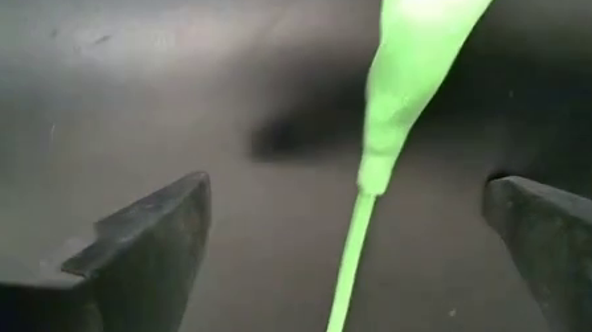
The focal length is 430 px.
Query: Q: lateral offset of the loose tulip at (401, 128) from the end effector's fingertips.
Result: Right: 0.3 inches
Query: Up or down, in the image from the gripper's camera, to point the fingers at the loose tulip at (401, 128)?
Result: Up
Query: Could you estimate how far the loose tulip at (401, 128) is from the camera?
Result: Around 4.1 inches
